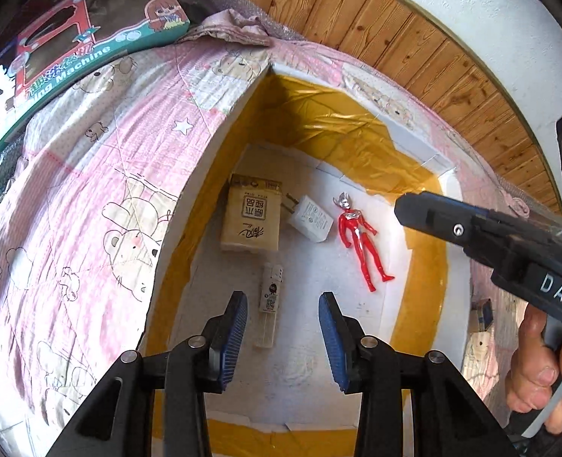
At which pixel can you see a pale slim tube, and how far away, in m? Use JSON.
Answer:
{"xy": [269, 306], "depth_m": 0.217}

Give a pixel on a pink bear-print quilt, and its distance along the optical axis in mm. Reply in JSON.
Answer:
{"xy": [93, 193], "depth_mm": 203}

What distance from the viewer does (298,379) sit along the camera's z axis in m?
0.20

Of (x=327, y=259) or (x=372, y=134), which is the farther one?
(x=327, y=259)

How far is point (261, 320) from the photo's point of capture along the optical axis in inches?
8.33

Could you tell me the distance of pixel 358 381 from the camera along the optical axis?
0.203ft

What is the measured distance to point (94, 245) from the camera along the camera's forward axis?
187mm

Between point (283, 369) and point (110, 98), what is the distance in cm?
41.0

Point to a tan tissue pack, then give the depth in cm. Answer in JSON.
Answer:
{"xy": [252, 219], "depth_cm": 21.7}

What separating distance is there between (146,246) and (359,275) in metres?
0.24

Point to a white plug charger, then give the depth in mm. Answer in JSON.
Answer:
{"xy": [308, 218], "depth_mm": 239}

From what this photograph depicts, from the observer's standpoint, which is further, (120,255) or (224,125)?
(120,255)

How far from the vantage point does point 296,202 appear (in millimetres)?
263

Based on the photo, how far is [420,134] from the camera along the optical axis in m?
0.41

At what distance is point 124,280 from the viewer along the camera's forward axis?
188 mm

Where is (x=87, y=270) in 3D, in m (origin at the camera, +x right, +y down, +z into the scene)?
(-0.201, 0.041, 0.177)

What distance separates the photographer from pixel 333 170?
0.28 m

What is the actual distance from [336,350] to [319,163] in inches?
9.31

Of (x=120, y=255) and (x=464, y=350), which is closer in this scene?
(x=464, y=350)

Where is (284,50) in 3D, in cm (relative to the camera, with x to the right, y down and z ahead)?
(0.7, -37.1, 37.9)

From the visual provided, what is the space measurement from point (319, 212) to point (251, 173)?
88 mm

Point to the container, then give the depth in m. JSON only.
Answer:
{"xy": [420, 295], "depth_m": 0.204}
